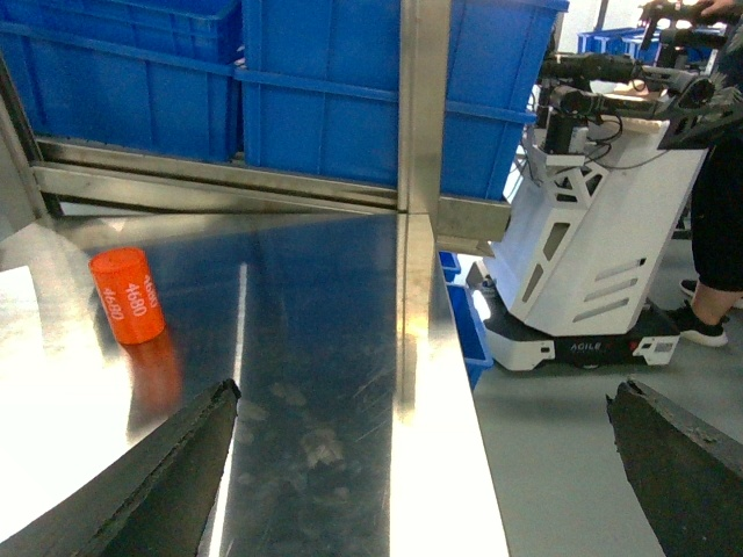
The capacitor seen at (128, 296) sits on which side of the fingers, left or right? left
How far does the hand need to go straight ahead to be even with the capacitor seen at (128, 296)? 28 centimeters
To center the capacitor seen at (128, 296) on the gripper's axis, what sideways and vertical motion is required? 24 centimeters to the left, 15 centimeters down
